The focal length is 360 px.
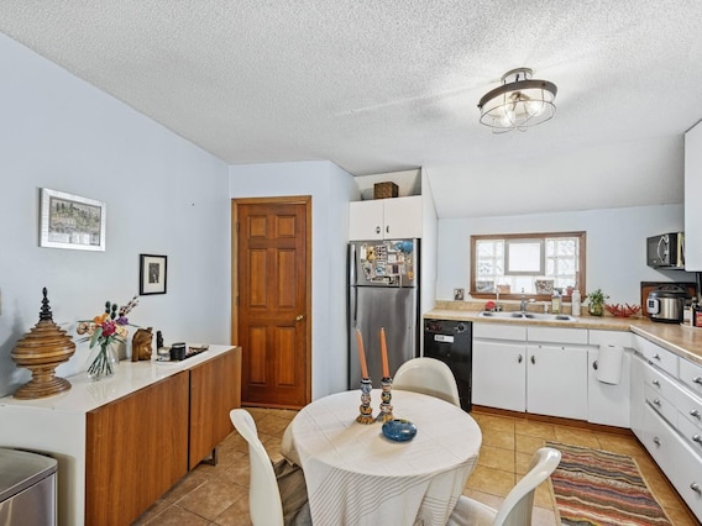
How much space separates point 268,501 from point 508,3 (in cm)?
207

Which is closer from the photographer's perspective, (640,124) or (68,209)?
(68,209)

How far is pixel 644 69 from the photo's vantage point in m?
1.84

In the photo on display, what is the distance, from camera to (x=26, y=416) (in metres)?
1.58

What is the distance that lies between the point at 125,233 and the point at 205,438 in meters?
1.45

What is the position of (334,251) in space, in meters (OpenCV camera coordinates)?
(-0.16, -0.11, 3.49)

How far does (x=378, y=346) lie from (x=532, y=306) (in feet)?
5.51

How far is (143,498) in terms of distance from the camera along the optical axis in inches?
71.4

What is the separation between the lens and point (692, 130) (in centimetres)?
254

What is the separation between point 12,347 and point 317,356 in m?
2.17

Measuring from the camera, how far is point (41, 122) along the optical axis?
185cm

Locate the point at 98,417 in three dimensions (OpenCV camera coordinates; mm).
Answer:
(-1097, 673, 1554)

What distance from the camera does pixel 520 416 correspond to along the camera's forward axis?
10.7 feet

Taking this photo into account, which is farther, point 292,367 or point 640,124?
point 292,367

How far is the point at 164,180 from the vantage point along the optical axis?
107 inches

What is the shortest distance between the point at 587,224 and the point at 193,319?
3.89 meters

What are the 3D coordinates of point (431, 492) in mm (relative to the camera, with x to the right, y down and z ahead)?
(277, 785, 1222)

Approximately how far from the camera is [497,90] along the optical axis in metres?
1.86

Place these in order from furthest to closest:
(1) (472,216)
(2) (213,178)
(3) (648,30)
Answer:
1. (1) (472,216)
2. (2) (213,178)
3. (3) (648,30)

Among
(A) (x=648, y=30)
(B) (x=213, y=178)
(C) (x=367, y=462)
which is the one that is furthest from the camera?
(B) (x=213, y=178)

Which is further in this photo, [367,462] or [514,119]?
[514,119]

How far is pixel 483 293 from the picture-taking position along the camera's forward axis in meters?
3.97

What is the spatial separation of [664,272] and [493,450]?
7.79ft
